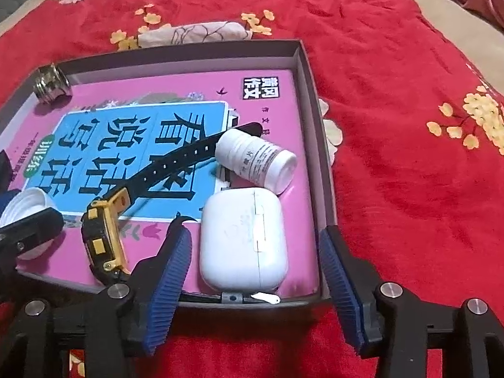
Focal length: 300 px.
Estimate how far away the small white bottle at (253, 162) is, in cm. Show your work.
Actual size ≈ 2.6 cm
Edges: (246, 180), (264, 140)
Apparent size = √((264 - 246)² + (180 - 140)²) = 44 px
Distance = focal length · actual size / apparent size = 300 · 2.6 / 44 = 17.7 cm
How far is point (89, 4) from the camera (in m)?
0.473
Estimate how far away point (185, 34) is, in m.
0.319
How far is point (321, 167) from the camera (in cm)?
17.0
